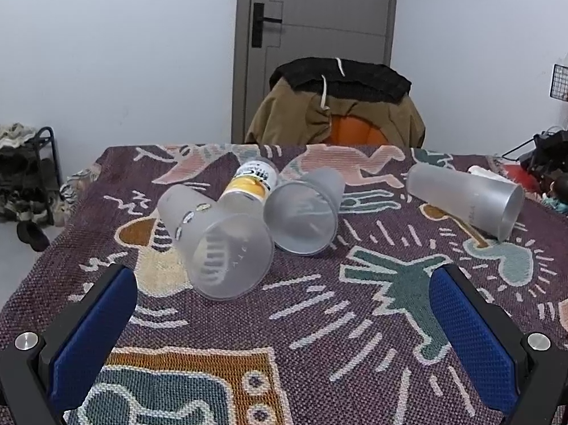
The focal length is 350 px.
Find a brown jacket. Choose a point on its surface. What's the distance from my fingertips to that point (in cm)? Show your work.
Where the fingertips would meet: pixel (280, 254), depth ≈ 13.1 cm
Brown jacket: pixel (288, 119), depth ≈ 118.4 cm
Ahead = object depth − fingertip depth = 118.4 − 13.1 = 105.3 cm
Right of the fingertips ≈ 2.7 cm
Down from the fingertips ≈ -18.6 cm
Total distance = √(ahead² + right² + down²) = √(105.3² + 2.7² + (-18.6)²) = 107.0 cm
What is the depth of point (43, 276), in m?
0.253
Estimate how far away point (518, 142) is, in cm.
103.1
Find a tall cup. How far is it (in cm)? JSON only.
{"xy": [484, 203], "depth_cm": 42.7}
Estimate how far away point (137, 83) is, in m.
1.682
